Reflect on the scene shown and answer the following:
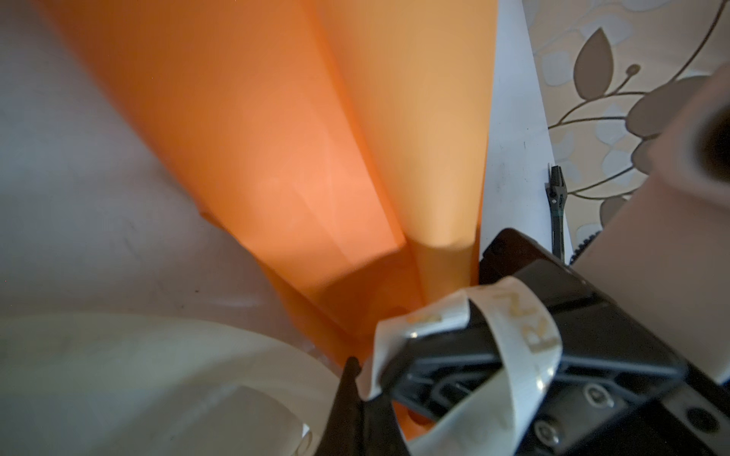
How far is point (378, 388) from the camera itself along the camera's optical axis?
0.249 feet

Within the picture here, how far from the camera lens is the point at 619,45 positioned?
45.0cm

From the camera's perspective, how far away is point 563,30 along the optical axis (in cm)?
49.2

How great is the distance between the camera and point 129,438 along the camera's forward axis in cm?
8.3

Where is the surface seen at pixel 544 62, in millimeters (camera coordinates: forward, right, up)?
(525, 374, 320)

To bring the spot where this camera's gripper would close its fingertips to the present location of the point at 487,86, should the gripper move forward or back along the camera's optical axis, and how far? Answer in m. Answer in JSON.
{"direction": "back", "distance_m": 0.025}

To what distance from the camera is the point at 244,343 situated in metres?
0.106

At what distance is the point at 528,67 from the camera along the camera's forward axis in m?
0.451

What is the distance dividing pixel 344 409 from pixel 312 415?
0.223 feet

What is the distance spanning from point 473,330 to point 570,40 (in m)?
0.661

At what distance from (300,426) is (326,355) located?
3.0 centimetres

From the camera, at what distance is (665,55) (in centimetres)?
42.1

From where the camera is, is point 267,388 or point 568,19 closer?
point 267,388

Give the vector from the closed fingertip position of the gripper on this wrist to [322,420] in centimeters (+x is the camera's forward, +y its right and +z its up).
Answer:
(3.0, -1.9, -3.7)

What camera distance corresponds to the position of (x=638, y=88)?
451 mm

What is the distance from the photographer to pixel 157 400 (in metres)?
0.088

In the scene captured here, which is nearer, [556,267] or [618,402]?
[618,402]

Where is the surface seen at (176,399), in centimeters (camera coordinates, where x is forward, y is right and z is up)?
(9.1, -6.7, -5.8)

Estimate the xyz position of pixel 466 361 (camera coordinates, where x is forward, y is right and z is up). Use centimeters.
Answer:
(7.6, 3.1, -3.7)

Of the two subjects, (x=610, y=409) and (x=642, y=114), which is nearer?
(x=610, y=409)

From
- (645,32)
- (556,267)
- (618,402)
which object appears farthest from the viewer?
(645,32)

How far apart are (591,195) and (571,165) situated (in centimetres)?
7.3

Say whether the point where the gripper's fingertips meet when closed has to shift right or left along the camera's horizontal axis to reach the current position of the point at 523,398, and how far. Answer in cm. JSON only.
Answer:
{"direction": "right", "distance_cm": 4.4}

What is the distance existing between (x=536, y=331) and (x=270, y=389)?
0.347ft

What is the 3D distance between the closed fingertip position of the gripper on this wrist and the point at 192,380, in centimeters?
6.3

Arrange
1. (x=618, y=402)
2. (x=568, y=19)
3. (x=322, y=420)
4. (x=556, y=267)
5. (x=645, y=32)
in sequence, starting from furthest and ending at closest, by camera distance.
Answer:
(x=568, y=19) > (x=645, y=32) > (x=322, y=420) > (x=556, y=267) > (x=618, y=402)

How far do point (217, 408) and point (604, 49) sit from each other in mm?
721
